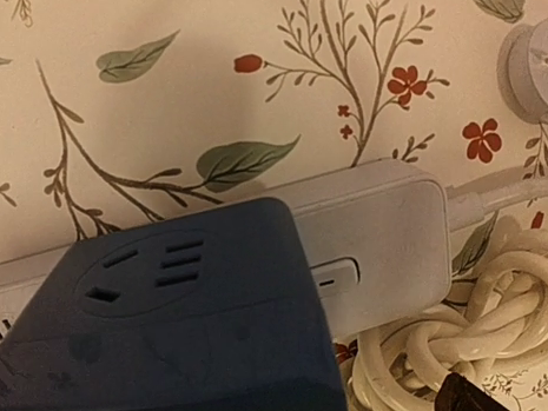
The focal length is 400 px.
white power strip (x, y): (377, 225)
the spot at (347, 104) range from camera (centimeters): 11.9
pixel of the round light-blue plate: Round light-blue plate not visible.
